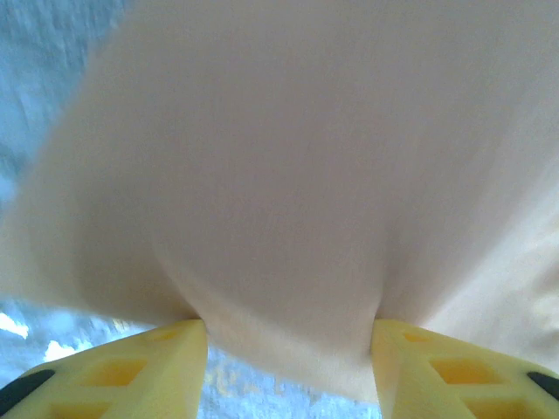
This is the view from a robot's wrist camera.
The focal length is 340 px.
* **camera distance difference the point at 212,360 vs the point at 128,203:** 0.037 m
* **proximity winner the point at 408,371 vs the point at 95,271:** the point at 408,371
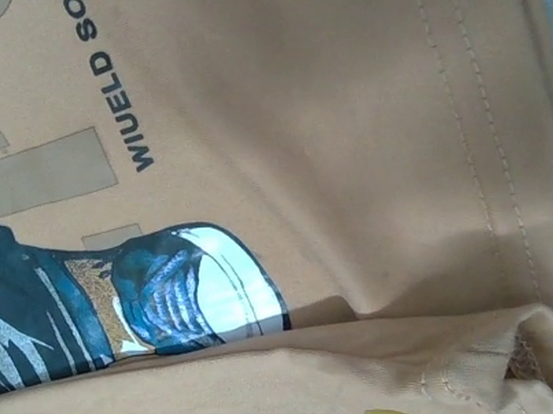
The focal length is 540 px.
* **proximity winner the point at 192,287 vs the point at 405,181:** the point at 405,181
